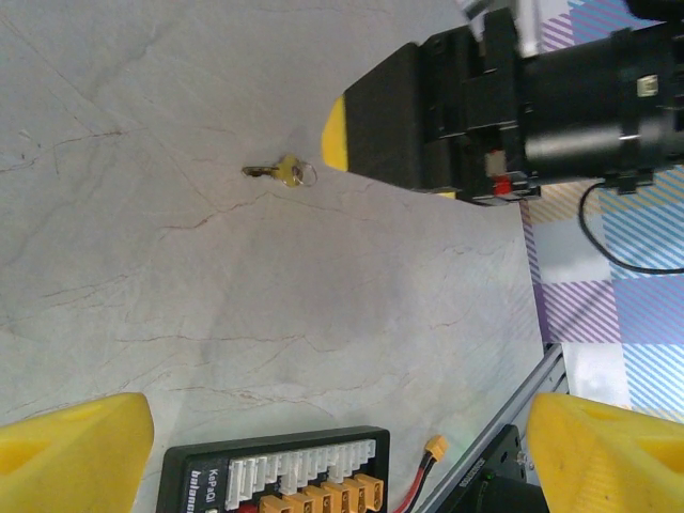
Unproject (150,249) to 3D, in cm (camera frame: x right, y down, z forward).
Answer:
(-8.3, -0.4, 18.7)

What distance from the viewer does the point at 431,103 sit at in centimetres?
17.4

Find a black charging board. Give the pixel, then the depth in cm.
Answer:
[278, 477], 21.0 cm

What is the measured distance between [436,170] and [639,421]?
0.118 m

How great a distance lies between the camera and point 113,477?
79mm

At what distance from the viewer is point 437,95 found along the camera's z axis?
0.570ft

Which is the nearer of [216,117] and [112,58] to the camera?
[112,58]

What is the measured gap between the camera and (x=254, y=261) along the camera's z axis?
0.748 feet

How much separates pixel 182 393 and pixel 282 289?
0.253ft

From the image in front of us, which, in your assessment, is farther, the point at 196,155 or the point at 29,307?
the point at 196,155

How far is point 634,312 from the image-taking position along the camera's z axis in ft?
1.771

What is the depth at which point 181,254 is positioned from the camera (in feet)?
0.649

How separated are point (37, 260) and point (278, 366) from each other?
4.95 inches

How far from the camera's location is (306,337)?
0.819 ft

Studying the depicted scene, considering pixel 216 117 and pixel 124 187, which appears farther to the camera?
pixel 216 117

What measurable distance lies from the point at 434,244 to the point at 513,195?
0.639 ft

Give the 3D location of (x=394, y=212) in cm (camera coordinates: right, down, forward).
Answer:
(4.6, -3.6, 32.9)

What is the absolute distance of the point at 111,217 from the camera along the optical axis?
6.96 inches
